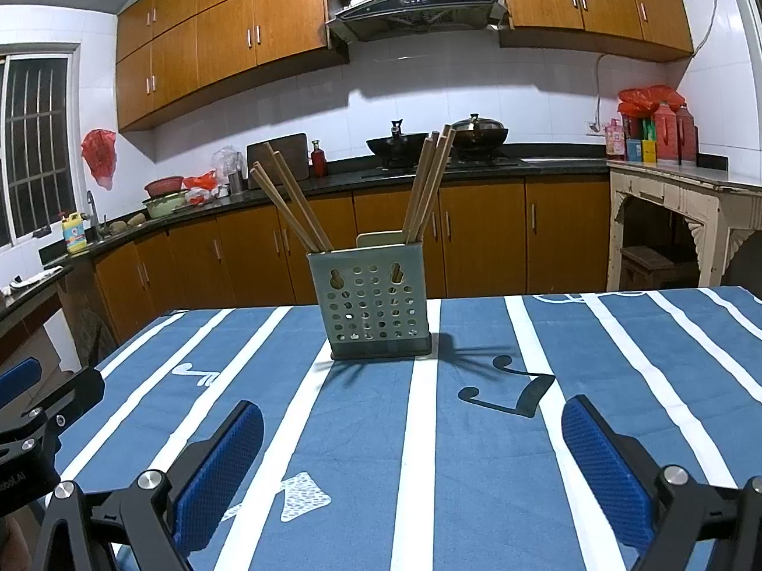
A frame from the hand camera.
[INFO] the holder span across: 12.8 cm
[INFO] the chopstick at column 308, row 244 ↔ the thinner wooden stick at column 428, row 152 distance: 16.5 cm
